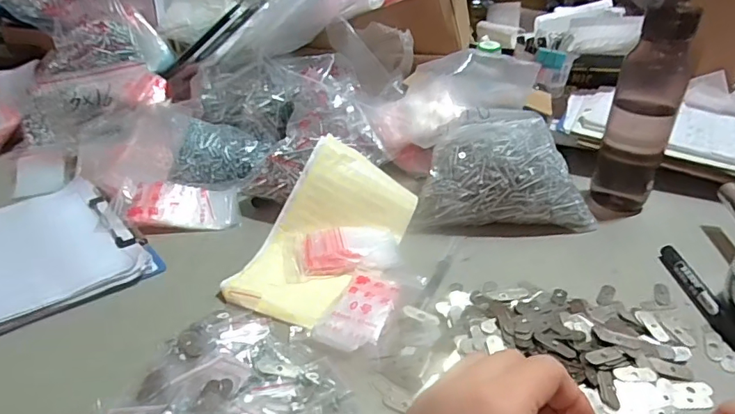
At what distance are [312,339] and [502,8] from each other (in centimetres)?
72.6

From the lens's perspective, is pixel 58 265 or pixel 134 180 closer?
pixel 58 265

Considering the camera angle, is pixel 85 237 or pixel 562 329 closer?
pixel 562 329

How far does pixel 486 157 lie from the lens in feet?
1.75

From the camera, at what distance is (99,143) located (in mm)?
647

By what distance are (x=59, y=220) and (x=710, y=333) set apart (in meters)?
0.64

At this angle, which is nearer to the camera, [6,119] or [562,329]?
[562,329]

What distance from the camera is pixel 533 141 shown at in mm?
554

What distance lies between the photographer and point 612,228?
23.02 inches

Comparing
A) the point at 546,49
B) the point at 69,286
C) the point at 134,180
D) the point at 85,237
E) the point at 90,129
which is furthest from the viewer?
the point at 546,49

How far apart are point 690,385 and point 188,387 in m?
0.37

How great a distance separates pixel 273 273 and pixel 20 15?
0.55 metres

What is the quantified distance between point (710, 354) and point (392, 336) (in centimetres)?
26.1

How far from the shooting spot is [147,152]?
22.80 inches

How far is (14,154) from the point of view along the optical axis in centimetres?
68.6

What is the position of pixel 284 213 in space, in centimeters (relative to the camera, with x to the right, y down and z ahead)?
(-8.7, 0.7, 53.4)

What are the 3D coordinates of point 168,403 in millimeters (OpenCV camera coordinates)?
(-135, 133, 344)

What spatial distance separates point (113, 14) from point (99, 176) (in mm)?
289

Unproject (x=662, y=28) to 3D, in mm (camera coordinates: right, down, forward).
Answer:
(299, -181, 514)

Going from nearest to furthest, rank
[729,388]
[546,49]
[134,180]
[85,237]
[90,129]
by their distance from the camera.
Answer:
[729,388] < [85,237] < [134,180] < [90,129] < [546,49]

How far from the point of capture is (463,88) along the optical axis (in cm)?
59.7

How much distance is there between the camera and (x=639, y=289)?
19.00 inches

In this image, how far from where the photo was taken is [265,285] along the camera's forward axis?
0.47 metres
